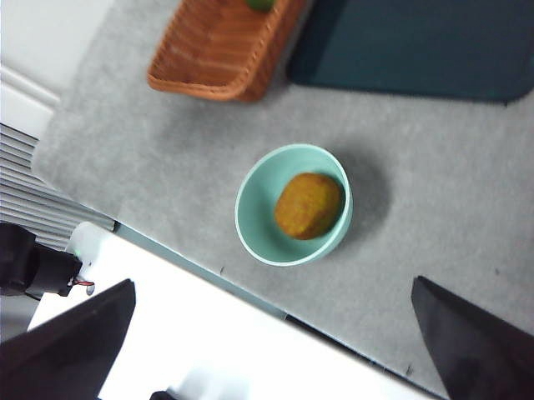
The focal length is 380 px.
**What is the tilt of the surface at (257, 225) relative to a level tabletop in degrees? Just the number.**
66

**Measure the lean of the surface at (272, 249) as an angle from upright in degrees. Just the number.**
23

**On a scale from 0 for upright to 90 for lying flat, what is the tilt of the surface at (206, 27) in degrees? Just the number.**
16

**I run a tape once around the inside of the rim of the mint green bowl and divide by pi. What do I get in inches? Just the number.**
4.4

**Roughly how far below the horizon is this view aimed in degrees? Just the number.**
54

